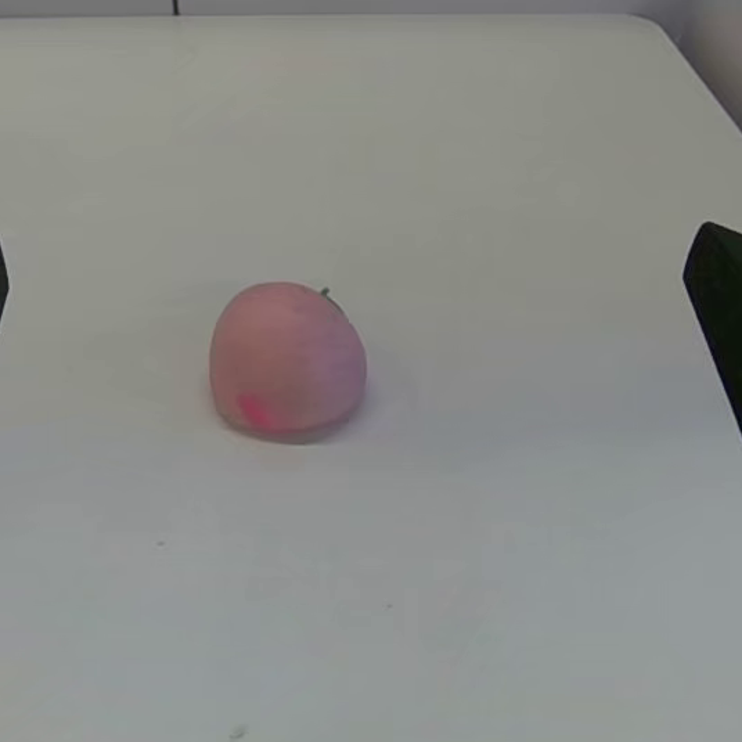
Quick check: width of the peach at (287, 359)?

Around 2.4in.

